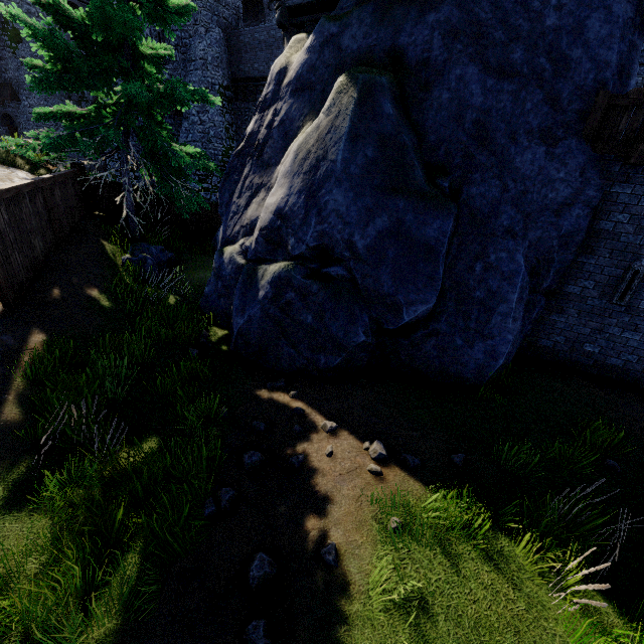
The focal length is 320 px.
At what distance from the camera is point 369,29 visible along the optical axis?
7.54 m

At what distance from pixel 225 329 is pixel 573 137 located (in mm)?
8838

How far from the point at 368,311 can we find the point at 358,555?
4.15 meters

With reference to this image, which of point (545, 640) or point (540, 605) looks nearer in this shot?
point (545, 640)

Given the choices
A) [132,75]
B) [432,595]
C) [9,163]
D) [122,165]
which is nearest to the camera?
[432,595]

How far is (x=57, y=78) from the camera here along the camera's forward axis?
8.00 m

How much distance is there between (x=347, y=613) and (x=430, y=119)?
334 inches

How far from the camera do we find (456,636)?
3.23m

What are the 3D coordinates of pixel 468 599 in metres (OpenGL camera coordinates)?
(1.60, -3.03, -3.52)

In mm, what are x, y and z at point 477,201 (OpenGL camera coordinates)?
(3270, 2529, -6773)

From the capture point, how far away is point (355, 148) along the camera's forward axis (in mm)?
6430

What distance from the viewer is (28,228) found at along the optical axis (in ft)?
22.4

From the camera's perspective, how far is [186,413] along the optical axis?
213 inches

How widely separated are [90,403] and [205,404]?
1.77 meters

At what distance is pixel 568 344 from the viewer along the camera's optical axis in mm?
8164

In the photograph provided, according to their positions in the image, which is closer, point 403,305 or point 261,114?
point 403,305

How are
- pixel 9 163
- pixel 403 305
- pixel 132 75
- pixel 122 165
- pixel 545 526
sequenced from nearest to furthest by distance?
pixel 545 526, pixel 403 305, pixel 132 75, pixel 122 165, pixel 9 163

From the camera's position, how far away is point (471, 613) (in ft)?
11.2

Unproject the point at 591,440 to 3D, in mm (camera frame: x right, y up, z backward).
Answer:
(5003, -2197, -5984)

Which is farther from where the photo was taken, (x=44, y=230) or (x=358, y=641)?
(x=44, y=230)

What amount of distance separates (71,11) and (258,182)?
6208 mm

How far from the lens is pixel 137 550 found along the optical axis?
12.1 ft

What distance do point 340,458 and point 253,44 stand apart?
84.0 ft
